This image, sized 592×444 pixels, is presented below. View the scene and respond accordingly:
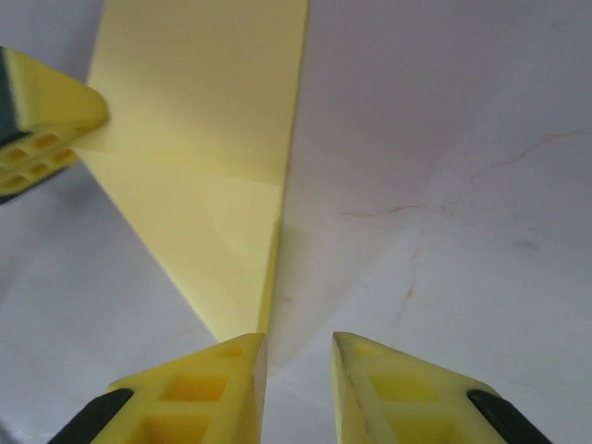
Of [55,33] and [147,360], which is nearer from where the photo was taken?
[147,360]

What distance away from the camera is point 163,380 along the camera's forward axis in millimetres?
68

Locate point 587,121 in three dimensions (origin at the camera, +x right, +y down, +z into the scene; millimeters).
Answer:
(102, -35, 125)

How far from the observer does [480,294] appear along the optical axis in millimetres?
134

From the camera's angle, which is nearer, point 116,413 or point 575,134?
point 116,413

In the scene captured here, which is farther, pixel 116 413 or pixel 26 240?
pixel 26 240

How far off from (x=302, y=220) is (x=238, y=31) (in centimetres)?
10.3

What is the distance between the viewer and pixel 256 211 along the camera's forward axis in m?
0.169

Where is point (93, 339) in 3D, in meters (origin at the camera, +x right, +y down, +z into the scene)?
(-0.130, 0.076, 0.233)

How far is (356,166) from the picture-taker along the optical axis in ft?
0.535

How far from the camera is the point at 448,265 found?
0.141 meters

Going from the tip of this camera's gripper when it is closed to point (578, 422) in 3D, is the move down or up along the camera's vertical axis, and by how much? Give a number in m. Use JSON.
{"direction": "down", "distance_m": 0.031}

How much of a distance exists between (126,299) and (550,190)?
0.738 ft

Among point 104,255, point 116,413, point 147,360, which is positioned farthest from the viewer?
point 104,255

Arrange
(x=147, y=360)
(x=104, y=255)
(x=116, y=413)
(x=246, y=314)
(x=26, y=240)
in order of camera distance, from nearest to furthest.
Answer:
(x=116, y=413) < (x=246, y=314) < (x=147, y=360) < (x=104, y=255) < (x=26, y=240)

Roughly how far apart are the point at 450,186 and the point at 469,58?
53 millimetres

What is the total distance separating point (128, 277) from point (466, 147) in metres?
0.200

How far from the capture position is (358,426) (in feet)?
0.204

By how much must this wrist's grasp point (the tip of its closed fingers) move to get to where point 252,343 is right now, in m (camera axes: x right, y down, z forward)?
(-0.011, -0.006, -0.011)

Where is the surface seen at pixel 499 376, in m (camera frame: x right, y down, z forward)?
(0.073, 0.055, 0.129)

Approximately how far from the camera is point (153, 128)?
172 mm

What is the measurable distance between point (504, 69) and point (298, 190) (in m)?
0.098

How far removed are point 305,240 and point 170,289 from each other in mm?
90

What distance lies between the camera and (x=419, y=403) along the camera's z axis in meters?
0.060

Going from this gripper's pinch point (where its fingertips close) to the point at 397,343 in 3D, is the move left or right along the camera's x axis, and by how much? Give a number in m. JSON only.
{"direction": "right", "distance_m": 0.040}

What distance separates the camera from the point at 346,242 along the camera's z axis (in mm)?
161

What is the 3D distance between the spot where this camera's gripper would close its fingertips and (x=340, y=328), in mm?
68
